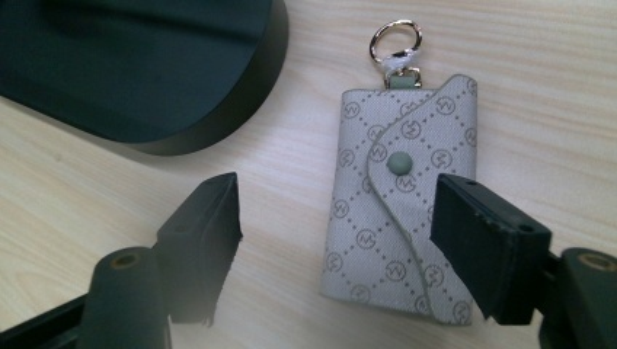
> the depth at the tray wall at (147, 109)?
21.0 cm
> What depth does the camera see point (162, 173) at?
19.9 cm
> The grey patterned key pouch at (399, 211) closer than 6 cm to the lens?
No
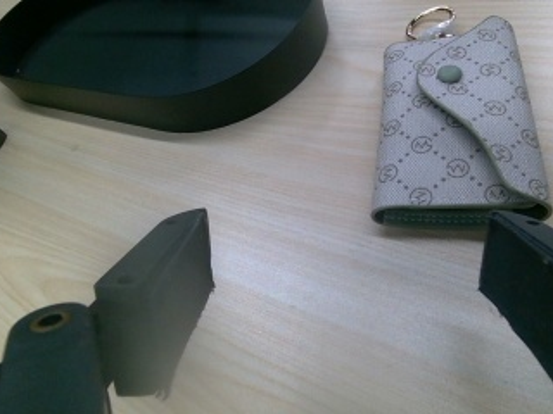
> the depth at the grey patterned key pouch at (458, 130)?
14.7 cm
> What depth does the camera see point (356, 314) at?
14.4 cm
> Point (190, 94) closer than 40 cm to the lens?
Yes
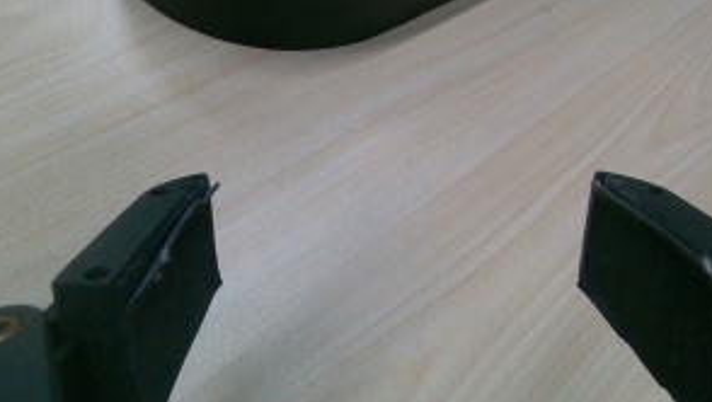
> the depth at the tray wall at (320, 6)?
18.6 cm
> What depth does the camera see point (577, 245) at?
18.4 cm
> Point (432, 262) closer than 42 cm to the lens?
Yes
